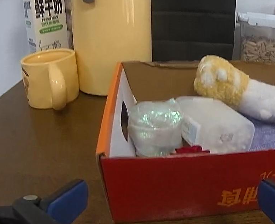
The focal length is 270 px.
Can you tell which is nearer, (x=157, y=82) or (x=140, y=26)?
(x=157, y=82)

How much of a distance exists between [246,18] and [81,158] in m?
0.404

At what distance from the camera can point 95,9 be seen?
38.6cm

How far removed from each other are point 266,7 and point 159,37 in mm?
293

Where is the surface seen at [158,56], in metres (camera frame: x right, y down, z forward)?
(0.044, -0.117, 0.551)

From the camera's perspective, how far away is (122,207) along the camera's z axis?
0.196 metres

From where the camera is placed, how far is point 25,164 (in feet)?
0.947

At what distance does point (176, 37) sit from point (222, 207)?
40.6 centimetres

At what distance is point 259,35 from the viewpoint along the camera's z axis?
0.483 m

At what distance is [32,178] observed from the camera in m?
0.267

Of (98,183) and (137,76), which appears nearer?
(98,183)

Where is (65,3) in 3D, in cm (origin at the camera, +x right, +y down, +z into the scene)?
(-15.2, -22.0, 50.3)

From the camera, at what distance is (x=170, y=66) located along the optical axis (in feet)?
1.233

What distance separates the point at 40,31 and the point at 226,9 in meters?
0.372

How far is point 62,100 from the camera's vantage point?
0.374 metres

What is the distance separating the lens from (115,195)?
18.9 cm

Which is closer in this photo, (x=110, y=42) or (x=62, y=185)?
(x=62, y=185)
